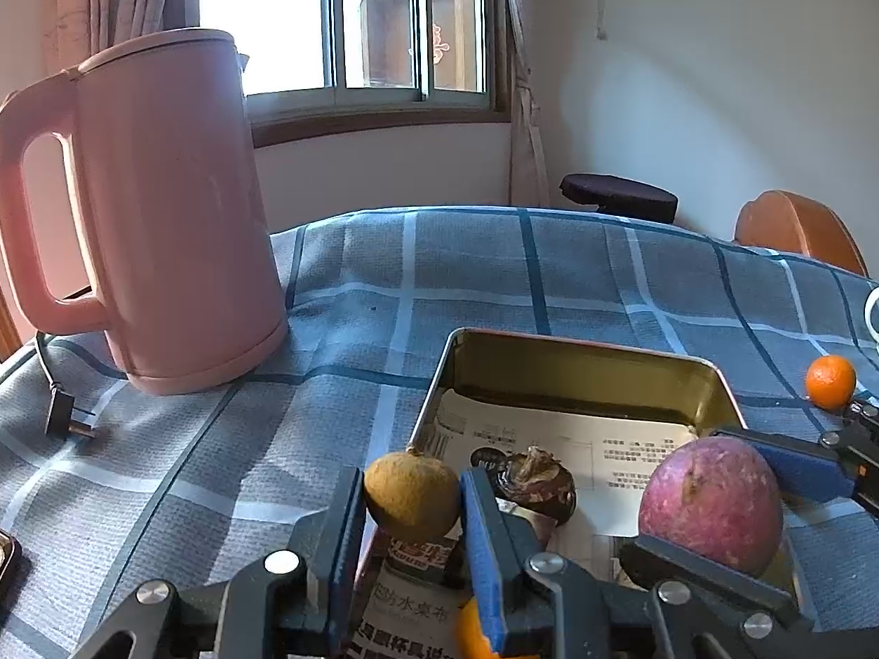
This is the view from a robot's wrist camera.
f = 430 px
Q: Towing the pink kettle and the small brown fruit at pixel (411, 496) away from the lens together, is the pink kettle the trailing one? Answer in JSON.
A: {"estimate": "no"}
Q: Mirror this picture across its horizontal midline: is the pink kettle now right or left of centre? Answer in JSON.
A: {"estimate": "left"}
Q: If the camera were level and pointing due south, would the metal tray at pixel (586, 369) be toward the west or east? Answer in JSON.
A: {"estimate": "west"}
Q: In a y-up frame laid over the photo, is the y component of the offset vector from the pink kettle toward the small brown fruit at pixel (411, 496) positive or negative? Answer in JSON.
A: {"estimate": "negative"}
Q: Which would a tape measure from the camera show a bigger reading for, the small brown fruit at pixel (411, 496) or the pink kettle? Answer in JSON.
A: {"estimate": "the pink kettle"}
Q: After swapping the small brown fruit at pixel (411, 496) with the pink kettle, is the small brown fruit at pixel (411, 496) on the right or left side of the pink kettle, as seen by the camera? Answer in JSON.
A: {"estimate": "left"}
